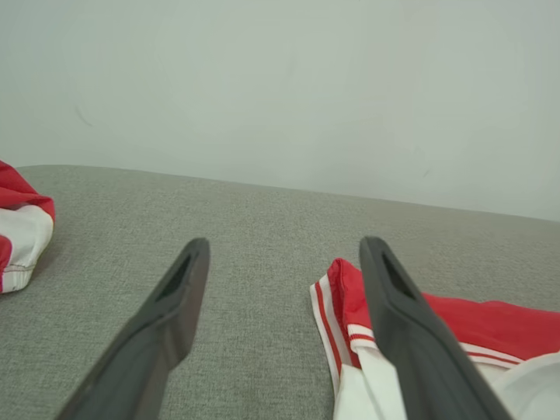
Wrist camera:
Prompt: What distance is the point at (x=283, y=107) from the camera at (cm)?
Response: Approximately 58.0 cm

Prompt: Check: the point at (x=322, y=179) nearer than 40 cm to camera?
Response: No

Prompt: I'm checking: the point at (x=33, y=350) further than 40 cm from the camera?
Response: No

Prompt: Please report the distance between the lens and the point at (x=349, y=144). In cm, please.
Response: Approximately 61.2 cm

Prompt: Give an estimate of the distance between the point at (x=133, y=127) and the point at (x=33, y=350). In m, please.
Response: Approximately 0.434 m

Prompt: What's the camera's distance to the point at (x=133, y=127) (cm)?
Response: Approximately 57.6 cm

